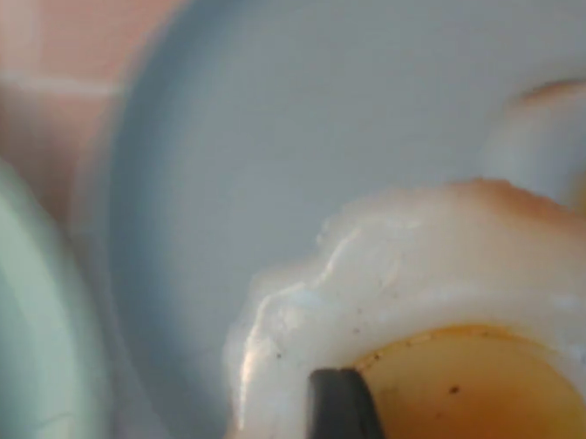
Euclidean the surface at [129, 382]–the surface at [218, 327]: 3.1 centimetres
camera range to the surface at [580, 80]: 21.6 centimetres
distance camera to the surface at [534, 126]: 21.5 centimetres
lens-to-surface at [376, 64] distance: 21.4 centimetres
the surface at [218, 327] z-depth: 22.0 centimetres
less depth (the surface at [411, 50] vs the surface at [483, 399]): The surface at [483, 399]
range to the surface at [129, 382]: 22.3 centimetres
